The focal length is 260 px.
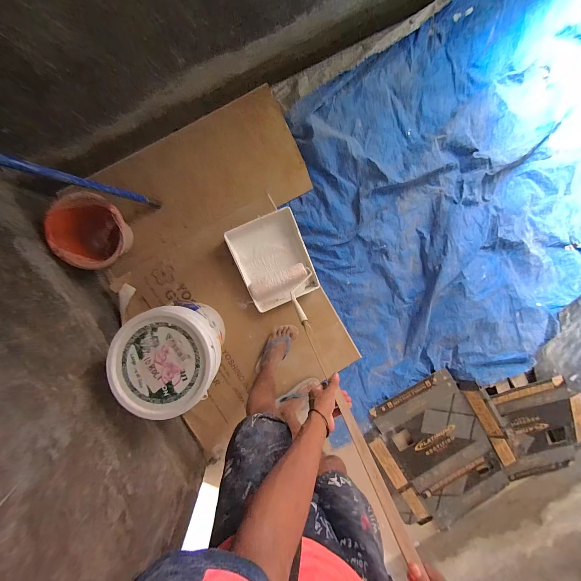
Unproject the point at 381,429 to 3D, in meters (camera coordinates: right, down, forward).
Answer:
(0.425, 0.653, 1.198)

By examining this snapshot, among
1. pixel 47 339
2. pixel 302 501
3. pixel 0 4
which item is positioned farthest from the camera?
pixel 47 339

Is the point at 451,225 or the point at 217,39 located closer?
the point at 217,39

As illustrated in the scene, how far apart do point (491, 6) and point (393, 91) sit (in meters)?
0.515

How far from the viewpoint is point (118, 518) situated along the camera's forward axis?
0.681 metres

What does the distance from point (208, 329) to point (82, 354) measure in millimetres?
406

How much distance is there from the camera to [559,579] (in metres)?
1.040

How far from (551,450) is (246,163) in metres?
1.964

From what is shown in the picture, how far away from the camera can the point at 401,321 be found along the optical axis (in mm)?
1164

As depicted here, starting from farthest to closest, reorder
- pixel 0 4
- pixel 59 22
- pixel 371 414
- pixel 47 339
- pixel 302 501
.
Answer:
1. pixel 371 414
2. pixel 47 339
3. pixel 59 22
4. pixel 0 4
5. pixel 302 501

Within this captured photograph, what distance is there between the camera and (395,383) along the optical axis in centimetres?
118.5

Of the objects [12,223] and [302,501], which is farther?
[12,223]

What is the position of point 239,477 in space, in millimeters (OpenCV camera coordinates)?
(-98, 359, 491)

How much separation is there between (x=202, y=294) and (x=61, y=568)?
0.780 meters

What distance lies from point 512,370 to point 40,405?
167.8cm

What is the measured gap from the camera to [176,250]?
1.033 meters

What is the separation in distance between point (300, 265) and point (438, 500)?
1.332 m

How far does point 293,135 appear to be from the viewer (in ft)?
3.392

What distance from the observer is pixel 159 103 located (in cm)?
85.4

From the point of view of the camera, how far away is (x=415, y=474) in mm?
1228

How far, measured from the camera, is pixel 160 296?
42.06 inches

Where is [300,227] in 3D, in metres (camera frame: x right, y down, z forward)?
(0.044, -0.271, 1.095)

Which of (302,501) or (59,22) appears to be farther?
(59,22)
